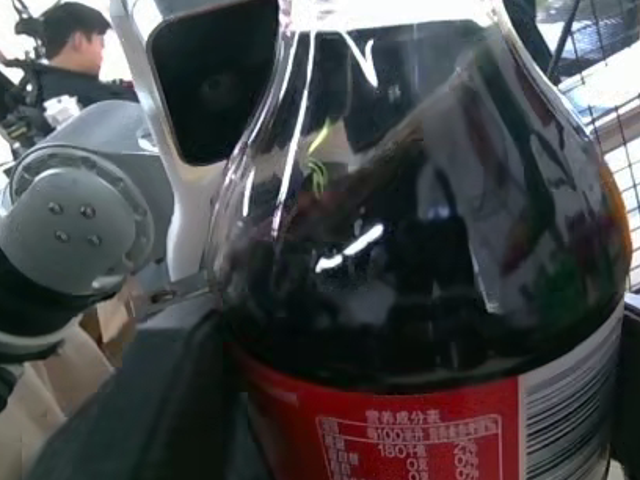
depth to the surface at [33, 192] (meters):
0.23
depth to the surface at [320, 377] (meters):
0.07
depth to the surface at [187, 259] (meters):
0.16
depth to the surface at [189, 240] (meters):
0.16
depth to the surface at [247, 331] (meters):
0.08
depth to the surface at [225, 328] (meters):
0.08
